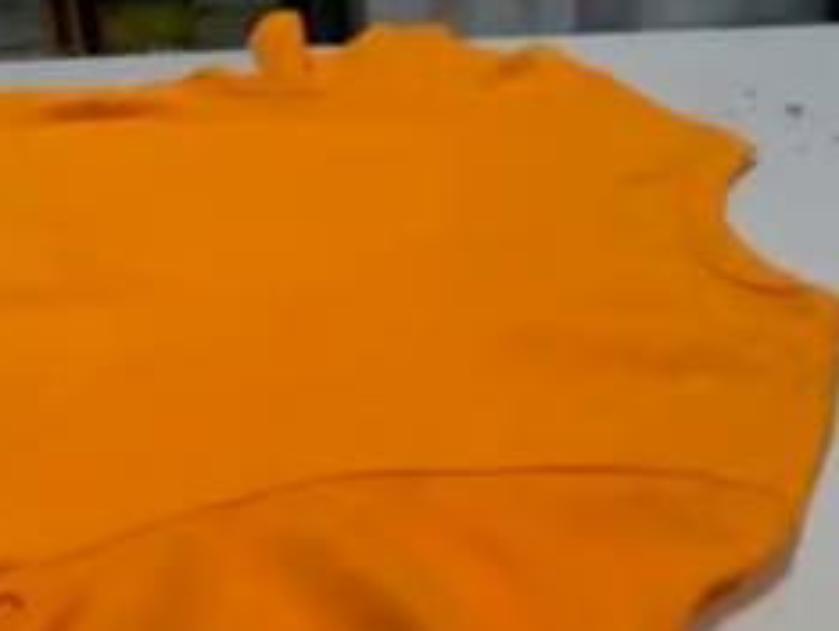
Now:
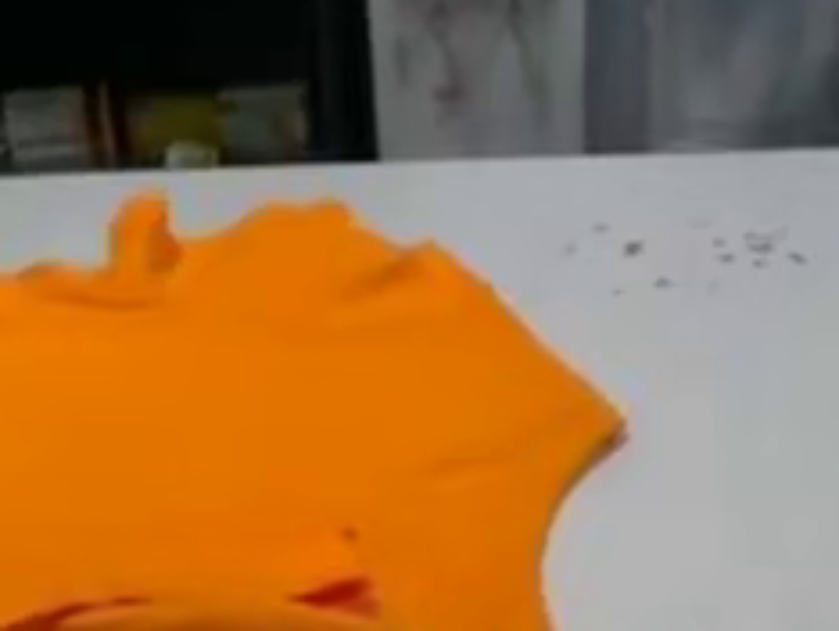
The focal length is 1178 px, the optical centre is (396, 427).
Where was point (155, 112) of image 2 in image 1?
[127, 17]
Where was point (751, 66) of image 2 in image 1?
out of view
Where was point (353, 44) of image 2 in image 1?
out of view
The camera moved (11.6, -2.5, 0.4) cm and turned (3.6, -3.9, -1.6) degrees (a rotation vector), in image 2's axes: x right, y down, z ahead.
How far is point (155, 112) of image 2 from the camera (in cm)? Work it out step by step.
Match in image 1: (127, 17)
Lens distortion: small
With the camera's turn undone = (127, 17) rotated by (-3.6, 3.9, 1.6) degrees = (225, 97)
Disparity in x = 225 − 155 = 70 px
Pixels from centre = 225 − 396 = -171 px
Depth = (focal length × move right − pixels from centre × move ahead) / disparity = (1178 × 11.6 − (-171) × 0.4) / 70 = (13664.8 − (-68.4)) / 70 = 13733.2 / 70 = 196.2 cm
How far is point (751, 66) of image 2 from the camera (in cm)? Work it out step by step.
Match in image 1: out of view, so can't triangulate
Depth ≈ 195.6 cm
